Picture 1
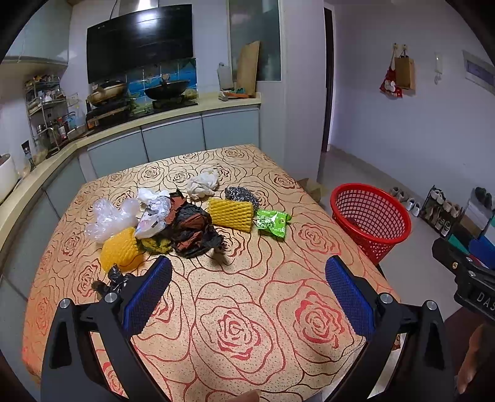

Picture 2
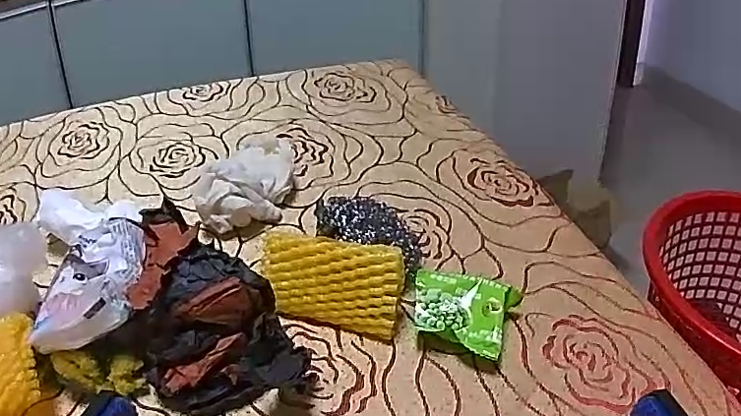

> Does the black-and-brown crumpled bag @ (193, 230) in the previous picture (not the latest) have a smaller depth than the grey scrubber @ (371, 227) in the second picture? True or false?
True
